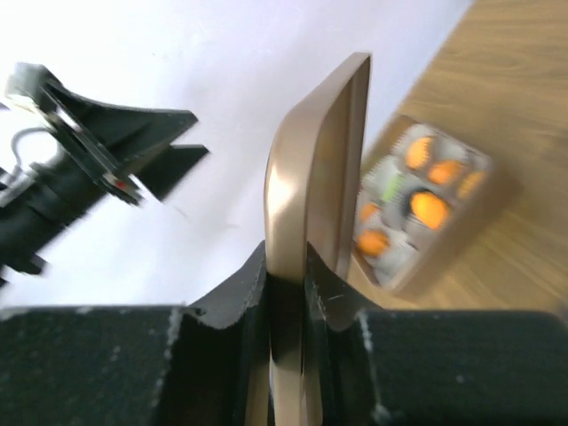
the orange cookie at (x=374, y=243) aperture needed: 4.2 cm.
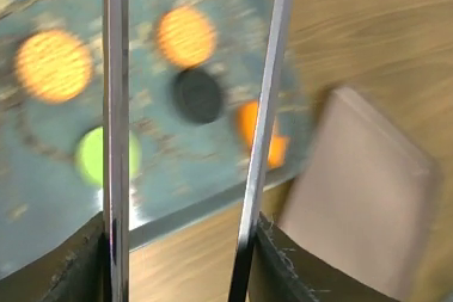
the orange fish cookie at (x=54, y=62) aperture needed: 4.9 cm.
